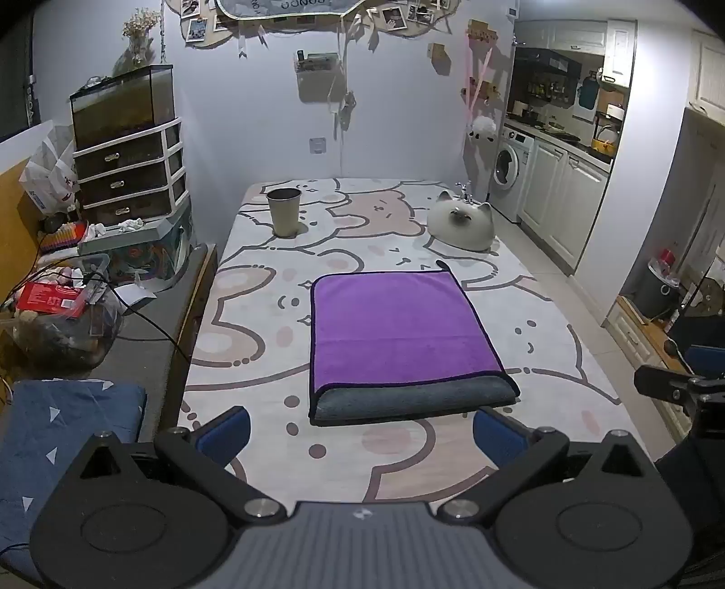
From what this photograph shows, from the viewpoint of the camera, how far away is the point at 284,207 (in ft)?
2.392

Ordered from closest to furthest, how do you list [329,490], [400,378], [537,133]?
[329,490], [400,378], [537,133]

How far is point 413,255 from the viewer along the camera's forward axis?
752 millimetres

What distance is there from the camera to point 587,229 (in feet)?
6.081

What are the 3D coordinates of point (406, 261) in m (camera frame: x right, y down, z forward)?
(0.100, -0.154, 0.728)

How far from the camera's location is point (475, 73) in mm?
864

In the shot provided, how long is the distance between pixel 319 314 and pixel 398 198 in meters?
0.608

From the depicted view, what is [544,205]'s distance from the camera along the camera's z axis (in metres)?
2.273

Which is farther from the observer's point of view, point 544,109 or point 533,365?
point 544,109

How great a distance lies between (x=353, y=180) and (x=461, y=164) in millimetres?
420

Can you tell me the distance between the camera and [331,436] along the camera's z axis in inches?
16.35

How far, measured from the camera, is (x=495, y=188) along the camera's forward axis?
290.6 centimetres

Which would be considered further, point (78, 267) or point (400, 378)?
point (78, 267)

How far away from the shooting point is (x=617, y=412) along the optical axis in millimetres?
445

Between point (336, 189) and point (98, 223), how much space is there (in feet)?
2.699

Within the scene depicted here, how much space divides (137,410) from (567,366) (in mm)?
869

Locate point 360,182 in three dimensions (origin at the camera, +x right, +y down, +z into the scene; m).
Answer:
(-0.001, -0.518, 1.101)

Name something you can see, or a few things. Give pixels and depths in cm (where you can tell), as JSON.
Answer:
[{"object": "cup", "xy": [284, 211], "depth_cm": 73.9}, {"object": "towel", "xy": [399, 335], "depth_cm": 55.4}, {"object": "grey band", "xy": [414, 398]}, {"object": "cat-shaped ornament", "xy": [460, 224], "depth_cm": 75.5}]
